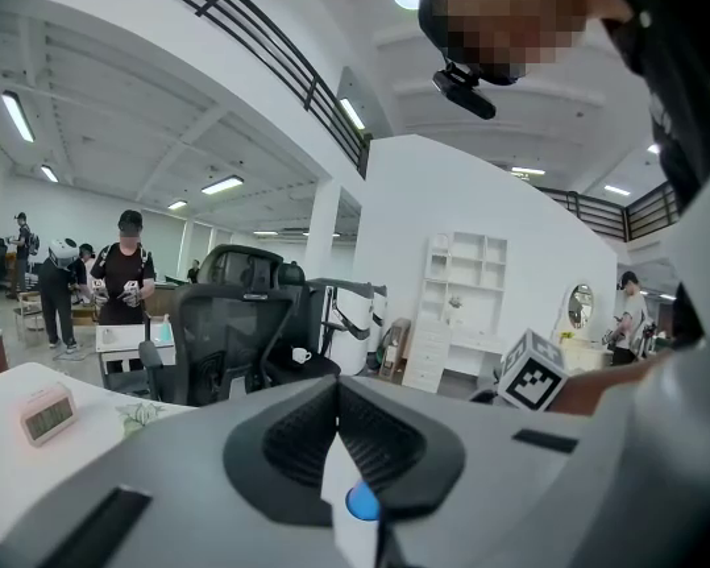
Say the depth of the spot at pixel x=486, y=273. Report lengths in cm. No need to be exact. It's roughly 228 cm from the lens.
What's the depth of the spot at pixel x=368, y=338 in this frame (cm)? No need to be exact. It's roughly 190 cm from the lens.
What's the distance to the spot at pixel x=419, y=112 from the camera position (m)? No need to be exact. That's 4.33 m.
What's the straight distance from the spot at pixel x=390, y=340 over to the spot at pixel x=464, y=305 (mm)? 1021 mm
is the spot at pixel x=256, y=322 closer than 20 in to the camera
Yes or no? no
